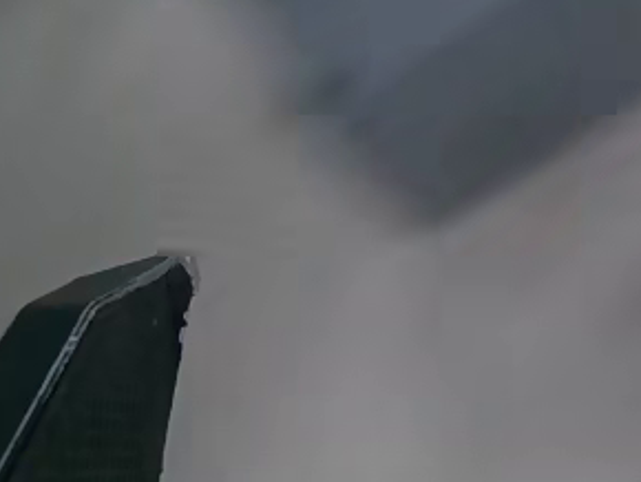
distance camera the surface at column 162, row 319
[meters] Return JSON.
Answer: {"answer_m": 0.093}
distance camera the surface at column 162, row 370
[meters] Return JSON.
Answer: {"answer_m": 0.092}
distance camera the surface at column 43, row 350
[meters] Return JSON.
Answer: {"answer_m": 0.072}
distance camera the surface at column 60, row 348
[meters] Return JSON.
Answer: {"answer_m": 0.072}
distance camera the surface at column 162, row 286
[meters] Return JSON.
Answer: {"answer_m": 0.094}
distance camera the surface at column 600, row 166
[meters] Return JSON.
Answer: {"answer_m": 0.180}
